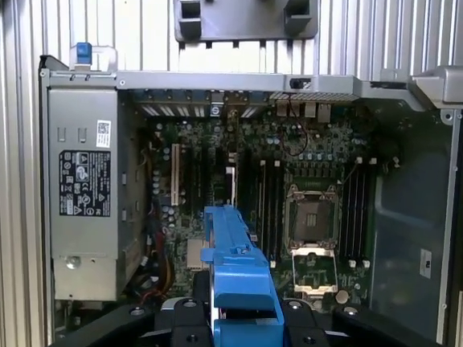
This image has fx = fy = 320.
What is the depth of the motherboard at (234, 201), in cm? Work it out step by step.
Physical size ≈ 32.0 cm
Opposite edges: (152, 196), (372, 210)
Size in the image = √((372 − 152)² + (210 − 196)²) = 220 px
Depth = focal length × physical size ÷ size in the image = 320 × 32.0 ÷ 220 = 46.5 cm
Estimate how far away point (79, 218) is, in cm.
31.3
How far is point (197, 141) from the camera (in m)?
0.455
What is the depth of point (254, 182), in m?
0.456
